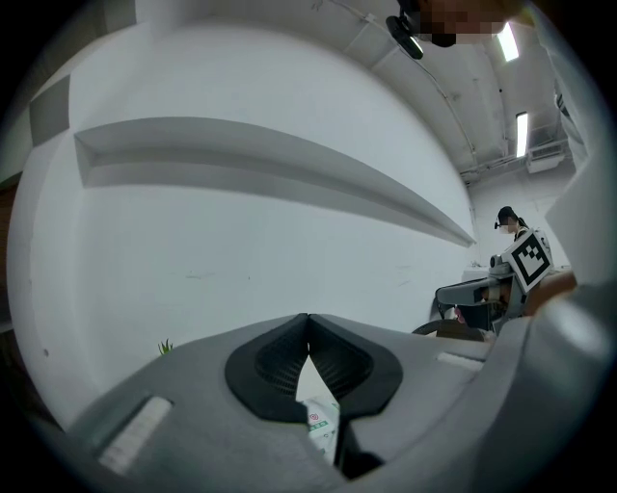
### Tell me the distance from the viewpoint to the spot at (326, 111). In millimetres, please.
approximately 474 millimetres

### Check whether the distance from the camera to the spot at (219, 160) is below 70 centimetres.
yes

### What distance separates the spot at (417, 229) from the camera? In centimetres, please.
approximately 98.9 centimetres

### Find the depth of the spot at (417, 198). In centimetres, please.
approximately 78.0 centimetres

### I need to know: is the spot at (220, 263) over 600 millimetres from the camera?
no

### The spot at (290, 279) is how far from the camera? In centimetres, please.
approximately 51.7 centimetres

